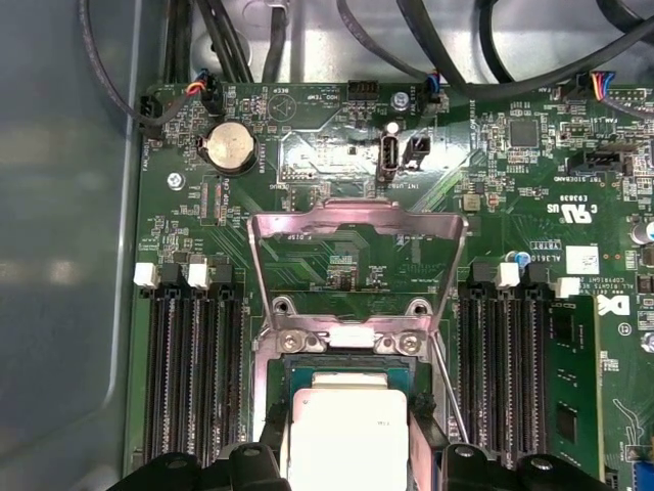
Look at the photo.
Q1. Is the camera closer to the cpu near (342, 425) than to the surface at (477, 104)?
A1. yes

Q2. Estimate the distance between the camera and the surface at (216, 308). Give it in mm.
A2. ~163 mm

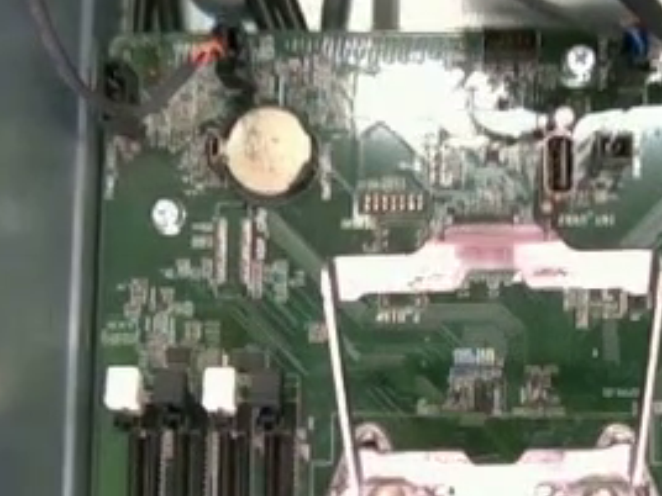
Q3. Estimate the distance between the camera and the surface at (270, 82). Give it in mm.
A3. ~236 mm

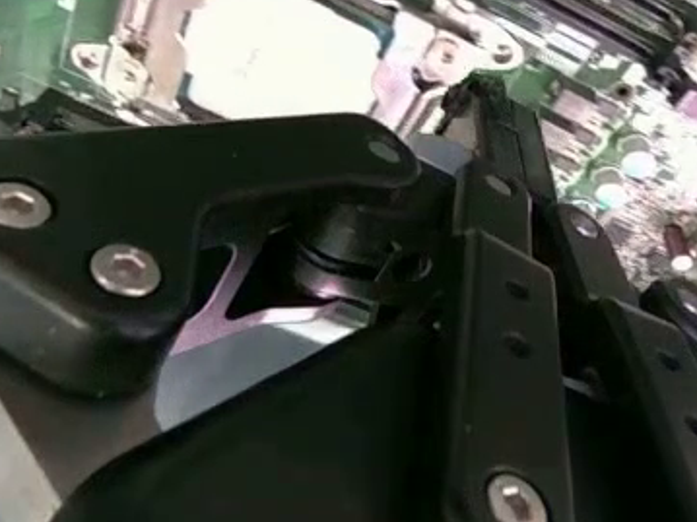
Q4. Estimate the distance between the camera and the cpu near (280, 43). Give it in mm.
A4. ~186 mm

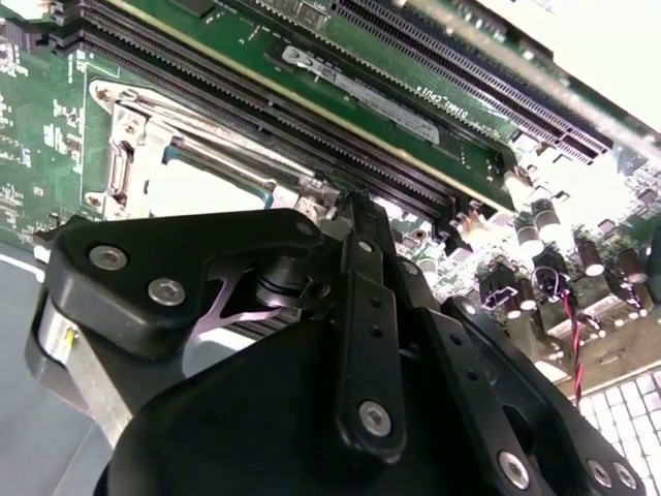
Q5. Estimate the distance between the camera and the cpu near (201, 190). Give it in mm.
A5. ~157 mm

